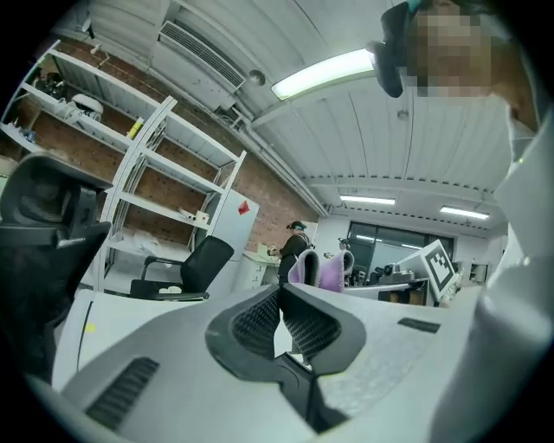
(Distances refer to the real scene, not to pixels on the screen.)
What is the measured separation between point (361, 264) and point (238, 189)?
425.4 centimetres

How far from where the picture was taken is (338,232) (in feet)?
14.396

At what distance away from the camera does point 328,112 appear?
1451 mm

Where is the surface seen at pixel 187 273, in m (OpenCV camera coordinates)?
(-0.756, 0.453, 0.914)

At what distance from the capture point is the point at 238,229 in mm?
1673

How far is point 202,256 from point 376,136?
8.591ft

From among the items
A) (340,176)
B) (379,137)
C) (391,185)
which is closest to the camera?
(379,137)

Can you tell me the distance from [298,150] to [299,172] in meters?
0.859

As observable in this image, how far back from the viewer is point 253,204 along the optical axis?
180.5 cm

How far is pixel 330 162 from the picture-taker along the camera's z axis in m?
2.495

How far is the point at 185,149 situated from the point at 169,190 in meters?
0.619

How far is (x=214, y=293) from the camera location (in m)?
1.504

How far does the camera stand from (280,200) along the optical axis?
3194mm

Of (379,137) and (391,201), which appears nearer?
(379,137)

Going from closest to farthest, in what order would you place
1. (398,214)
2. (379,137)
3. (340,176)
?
(379,137)
(340,176)
(398,214)

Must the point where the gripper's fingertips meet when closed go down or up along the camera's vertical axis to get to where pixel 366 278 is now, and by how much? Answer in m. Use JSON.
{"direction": "down", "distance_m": 1.823}

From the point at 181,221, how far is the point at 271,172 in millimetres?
2038

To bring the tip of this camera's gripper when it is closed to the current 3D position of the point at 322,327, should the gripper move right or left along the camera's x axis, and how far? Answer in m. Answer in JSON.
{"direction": "right", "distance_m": 0.019}

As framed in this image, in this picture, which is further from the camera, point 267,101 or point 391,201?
point 391,201

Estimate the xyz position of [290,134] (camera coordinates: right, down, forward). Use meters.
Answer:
(0.218, -1.544, 2.122)

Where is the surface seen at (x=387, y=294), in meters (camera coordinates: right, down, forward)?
(0.122, 0.084, 0.109)

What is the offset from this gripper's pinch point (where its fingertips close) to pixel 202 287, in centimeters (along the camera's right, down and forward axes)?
(-51.5, 40.2, 63.1)

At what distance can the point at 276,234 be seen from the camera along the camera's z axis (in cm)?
324.9

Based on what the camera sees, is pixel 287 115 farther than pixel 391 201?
No

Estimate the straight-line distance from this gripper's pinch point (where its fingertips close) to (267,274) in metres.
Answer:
2.627

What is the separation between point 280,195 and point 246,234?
5.425 feet

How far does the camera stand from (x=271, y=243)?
3.162 metres
